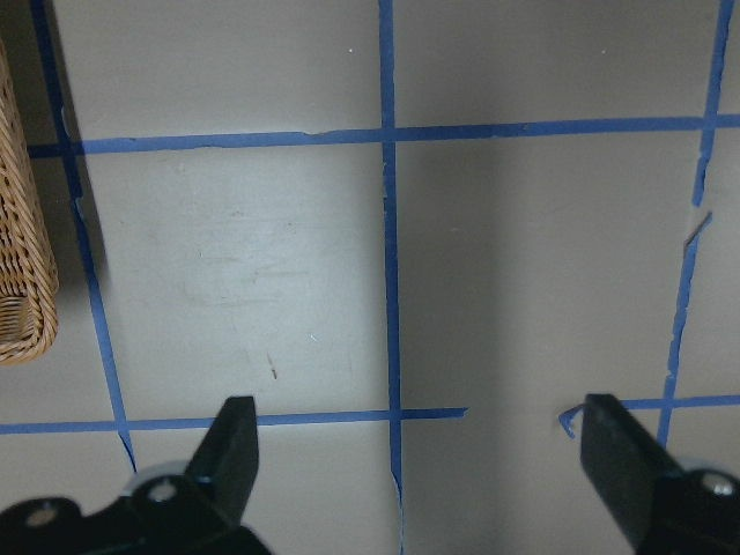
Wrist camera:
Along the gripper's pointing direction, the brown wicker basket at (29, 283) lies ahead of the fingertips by 20.5cm.
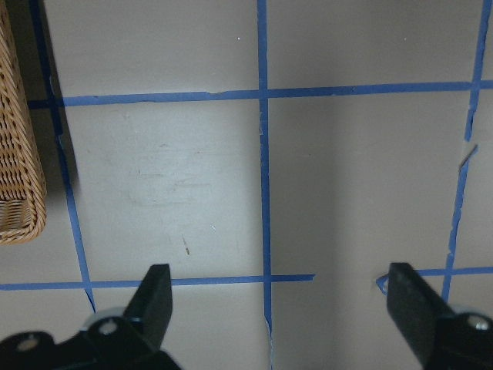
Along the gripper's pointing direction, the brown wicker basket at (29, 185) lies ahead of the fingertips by 21.1cm.
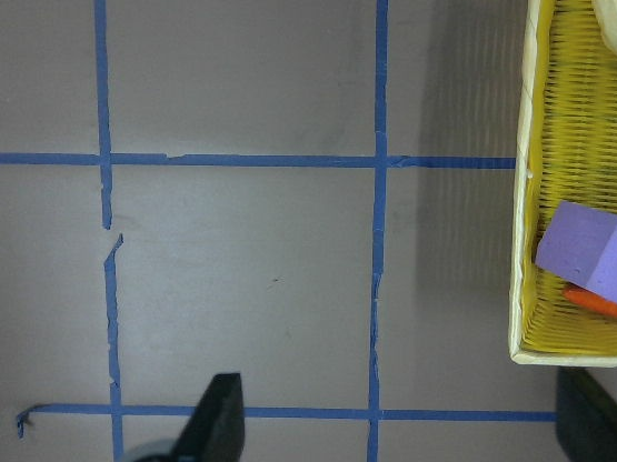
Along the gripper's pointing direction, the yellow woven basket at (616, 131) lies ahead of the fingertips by 29.6cm.
